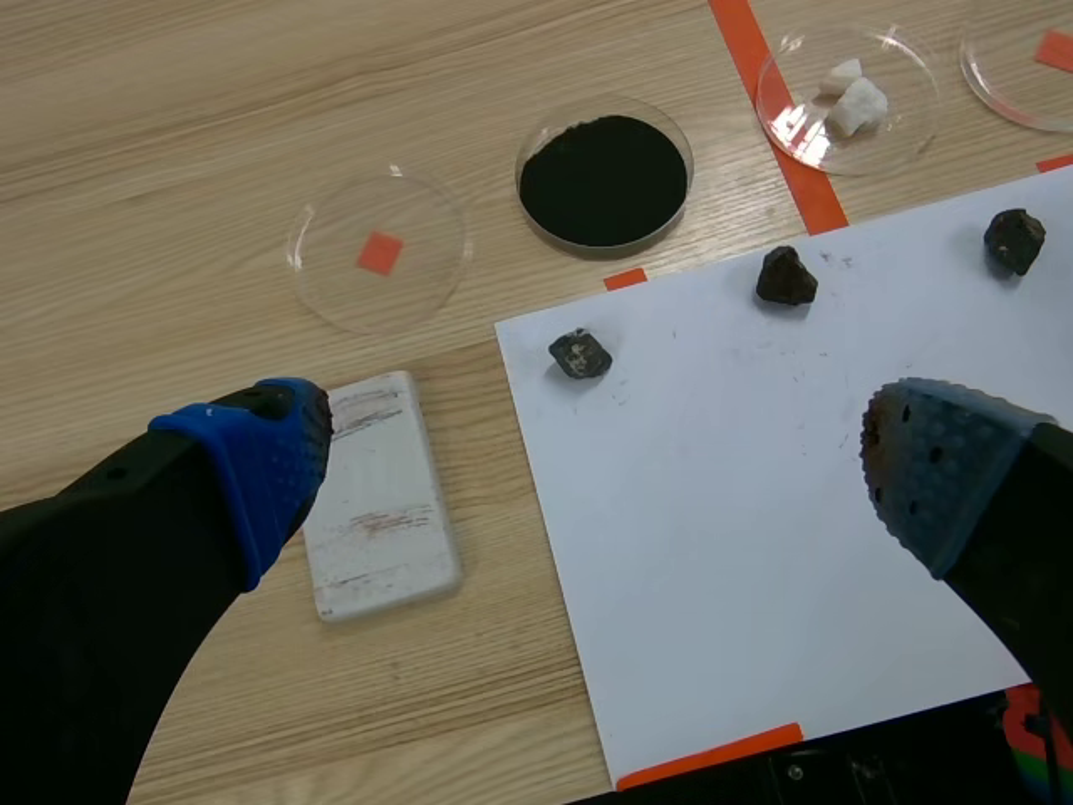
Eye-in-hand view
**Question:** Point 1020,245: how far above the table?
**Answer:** Its height is 16 millimetres.

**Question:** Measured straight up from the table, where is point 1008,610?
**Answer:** Its height is 200 millimetres.

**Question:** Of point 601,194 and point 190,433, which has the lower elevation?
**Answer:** It's point 601,194.

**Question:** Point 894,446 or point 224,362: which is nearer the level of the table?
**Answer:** It's point 224,362.

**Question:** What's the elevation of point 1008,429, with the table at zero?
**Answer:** Its height is 210 millimetres.

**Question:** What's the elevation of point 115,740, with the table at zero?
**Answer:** Its height is 218 millimetres.

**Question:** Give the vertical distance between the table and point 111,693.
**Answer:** It's 220 millimetres up.

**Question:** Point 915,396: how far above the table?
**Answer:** It's 195 millimetres up.

